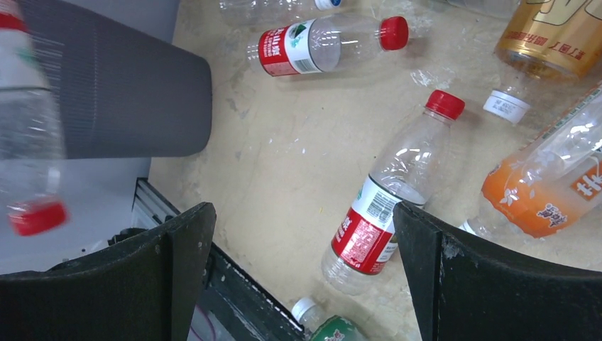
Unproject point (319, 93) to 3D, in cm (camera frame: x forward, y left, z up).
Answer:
(42.3, -1.8, 11.2)

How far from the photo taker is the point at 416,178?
0.939 ft

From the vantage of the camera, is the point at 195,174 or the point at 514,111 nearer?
the point at 514,111

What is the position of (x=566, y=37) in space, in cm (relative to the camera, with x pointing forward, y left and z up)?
(20.5, -17.6, 9.3)

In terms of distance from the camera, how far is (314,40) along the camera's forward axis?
13.78 inches

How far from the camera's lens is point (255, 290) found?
0.500m

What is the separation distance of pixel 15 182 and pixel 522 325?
0.291 metres

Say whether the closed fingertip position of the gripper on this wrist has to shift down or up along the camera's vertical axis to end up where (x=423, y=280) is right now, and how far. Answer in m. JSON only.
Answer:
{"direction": "down", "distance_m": 0.023}

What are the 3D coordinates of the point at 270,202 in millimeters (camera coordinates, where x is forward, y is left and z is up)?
(484, 57, -44)

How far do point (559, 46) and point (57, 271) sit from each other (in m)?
0.290

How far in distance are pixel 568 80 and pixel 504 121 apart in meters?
0.053

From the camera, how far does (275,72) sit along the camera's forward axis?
0.417 meters

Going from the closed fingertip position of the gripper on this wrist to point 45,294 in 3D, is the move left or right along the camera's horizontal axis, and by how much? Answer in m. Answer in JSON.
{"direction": "left", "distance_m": 0.044}

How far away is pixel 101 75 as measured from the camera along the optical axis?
1.451ft

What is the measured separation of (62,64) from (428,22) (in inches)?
18.17

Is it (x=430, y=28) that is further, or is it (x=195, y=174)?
(x=195, y=174)

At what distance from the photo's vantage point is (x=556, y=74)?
0.733ft

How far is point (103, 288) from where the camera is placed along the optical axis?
0.223 feet

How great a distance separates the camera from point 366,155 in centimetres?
37.4

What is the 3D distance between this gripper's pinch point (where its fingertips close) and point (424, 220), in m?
0.058

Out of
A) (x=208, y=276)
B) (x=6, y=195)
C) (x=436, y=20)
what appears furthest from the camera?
(x=208, y=276)

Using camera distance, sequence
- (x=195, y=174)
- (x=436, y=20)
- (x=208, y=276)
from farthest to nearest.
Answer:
1. (x=195, y=174)
2. (x=208, y=276)
3. (x=436, y=20)

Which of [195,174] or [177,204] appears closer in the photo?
[195,174]

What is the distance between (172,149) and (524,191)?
0.555 m

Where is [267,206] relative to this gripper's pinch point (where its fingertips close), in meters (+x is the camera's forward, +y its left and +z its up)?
(0.339, 0.061, -0.035)

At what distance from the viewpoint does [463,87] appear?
0.994ft

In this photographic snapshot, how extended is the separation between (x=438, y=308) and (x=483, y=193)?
0.183 meters
